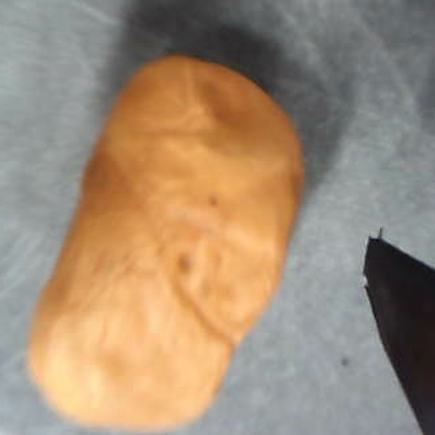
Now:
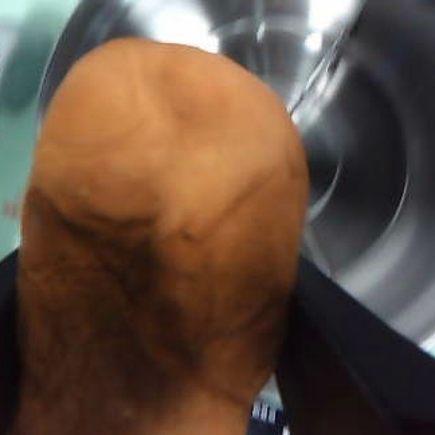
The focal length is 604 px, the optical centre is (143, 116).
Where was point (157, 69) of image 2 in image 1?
moved
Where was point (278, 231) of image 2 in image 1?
moved
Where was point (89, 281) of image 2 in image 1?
moved
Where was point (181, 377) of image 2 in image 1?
moved
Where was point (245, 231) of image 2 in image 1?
moved
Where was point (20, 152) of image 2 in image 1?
out of view
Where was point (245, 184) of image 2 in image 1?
moved
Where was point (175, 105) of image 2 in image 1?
moved
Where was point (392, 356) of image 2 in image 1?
on the gripper
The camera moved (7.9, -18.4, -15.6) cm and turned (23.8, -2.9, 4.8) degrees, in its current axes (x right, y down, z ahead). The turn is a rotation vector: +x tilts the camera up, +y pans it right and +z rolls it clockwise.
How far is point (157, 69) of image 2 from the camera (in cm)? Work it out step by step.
In image 1: it moved, so can't triangulate
Depth ≈ 10.1 cm
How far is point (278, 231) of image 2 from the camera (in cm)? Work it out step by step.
In image 1: it moved, so can't triangulate
Depth ≈ 9.4 cm
